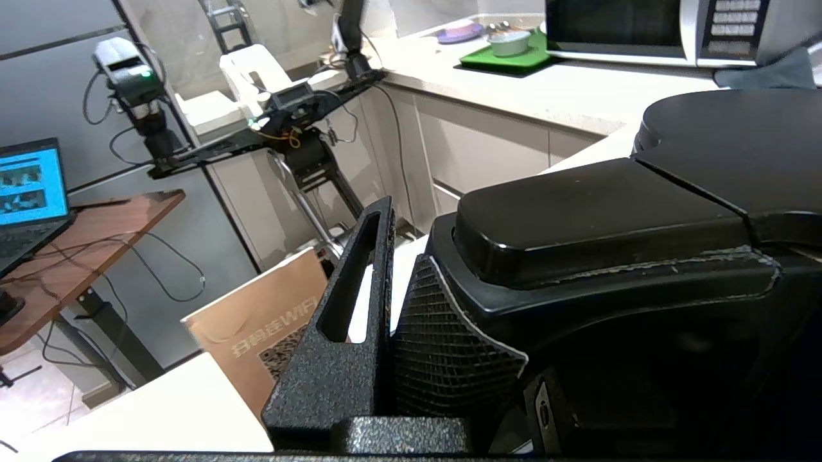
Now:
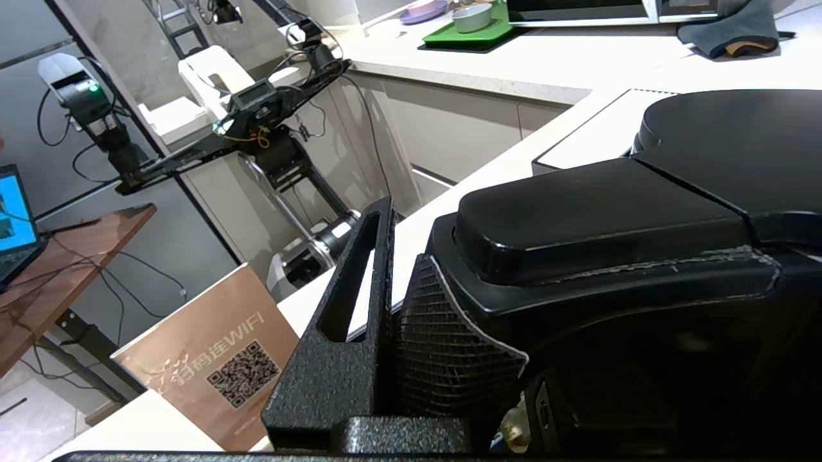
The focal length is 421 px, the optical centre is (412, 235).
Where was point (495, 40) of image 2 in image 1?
[531, 67]
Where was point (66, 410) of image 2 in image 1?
[63, 386]
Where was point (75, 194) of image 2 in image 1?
[107, 173]
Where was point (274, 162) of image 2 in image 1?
[302, 163]
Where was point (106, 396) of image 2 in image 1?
[107, 376]
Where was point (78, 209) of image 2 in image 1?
[108, 187]
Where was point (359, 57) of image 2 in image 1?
[394, 70]
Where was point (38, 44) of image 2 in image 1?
[92, 27]
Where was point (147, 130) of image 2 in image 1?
[181, 119]
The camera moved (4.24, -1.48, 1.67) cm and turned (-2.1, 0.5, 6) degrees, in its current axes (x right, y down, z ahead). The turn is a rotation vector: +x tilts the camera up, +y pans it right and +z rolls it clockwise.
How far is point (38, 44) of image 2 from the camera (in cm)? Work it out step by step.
In image 1: (92, 27)
Lens distortion: small
Corrected for the turn = (92, 27) rotated by (2.1, -0.5, -6) degrees = (59, 42)
Disparity in x = 59 - 38 = 21 px
Pixels from centre = 59 - 412 = -353 px
Depth = (focal length * move right - pixels from centre * move ahead) / disparity = (421 * 4.24 - (-353) * 1.67) / 21 = (1785.04 - (-589.51)) / 21 = 2374.55 / 21 = 113.1 cm
